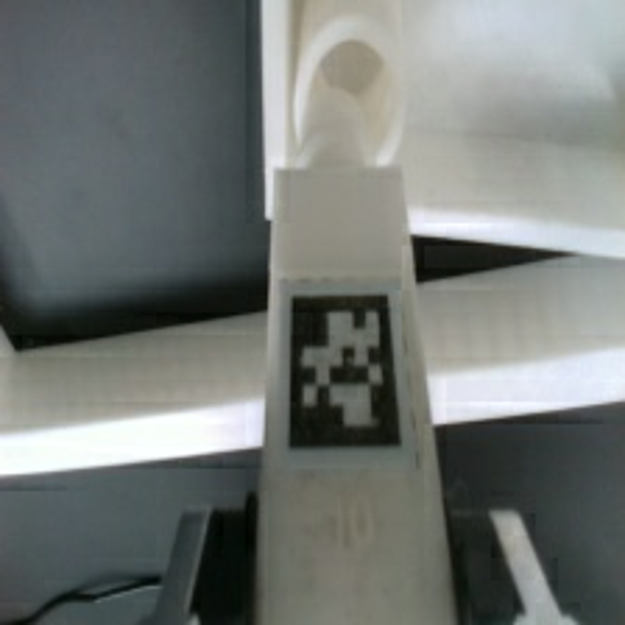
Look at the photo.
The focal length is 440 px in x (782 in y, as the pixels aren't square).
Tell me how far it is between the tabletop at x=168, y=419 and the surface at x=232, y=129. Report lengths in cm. 8 cm
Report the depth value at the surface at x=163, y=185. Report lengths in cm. 18 cm
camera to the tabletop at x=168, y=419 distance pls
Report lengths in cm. 20 cm
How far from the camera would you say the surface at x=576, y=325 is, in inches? 7 in
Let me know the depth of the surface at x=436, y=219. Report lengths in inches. 6 in
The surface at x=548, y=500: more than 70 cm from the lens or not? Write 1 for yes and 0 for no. 0
